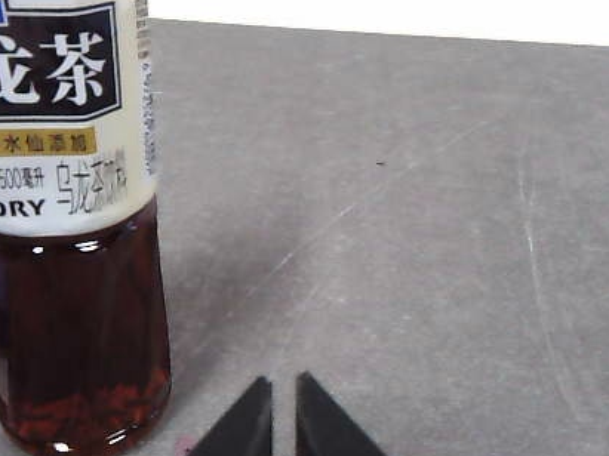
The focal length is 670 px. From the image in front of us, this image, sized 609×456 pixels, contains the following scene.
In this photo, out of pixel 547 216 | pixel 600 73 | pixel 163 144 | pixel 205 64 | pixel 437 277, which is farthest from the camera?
pixel 600 73

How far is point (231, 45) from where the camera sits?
636 mm

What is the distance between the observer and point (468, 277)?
13.91 inches

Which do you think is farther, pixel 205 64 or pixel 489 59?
pixel 489 59

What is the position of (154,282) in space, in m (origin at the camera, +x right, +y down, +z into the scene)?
(-0.050, 0.018, 0.222)

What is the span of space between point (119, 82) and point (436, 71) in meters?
0.488

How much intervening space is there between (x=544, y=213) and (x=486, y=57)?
296mm

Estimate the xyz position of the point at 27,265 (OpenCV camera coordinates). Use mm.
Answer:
(-80, 11, 190)

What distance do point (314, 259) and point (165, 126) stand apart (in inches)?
7.23

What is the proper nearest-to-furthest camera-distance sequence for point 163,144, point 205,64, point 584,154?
point 163,144, point 584,154, point 205,64

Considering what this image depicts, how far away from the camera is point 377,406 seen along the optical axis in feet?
0.898

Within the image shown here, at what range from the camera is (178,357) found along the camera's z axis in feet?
0.943

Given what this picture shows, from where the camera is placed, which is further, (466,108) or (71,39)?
(466,108)

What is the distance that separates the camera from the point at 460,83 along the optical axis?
1.955 ft

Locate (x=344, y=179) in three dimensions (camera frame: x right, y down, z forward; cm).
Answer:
(2.6, -3.1, 43.2)

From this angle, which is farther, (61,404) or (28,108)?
(61,404)

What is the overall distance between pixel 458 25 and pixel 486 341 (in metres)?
0.462

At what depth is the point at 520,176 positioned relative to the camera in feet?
1.493

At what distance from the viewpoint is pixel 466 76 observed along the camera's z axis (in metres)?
0.612

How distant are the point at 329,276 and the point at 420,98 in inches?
10.41

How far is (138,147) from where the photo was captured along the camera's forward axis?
0.614ft

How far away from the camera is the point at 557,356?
1.012 feet

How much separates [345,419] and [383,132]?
0.412 m
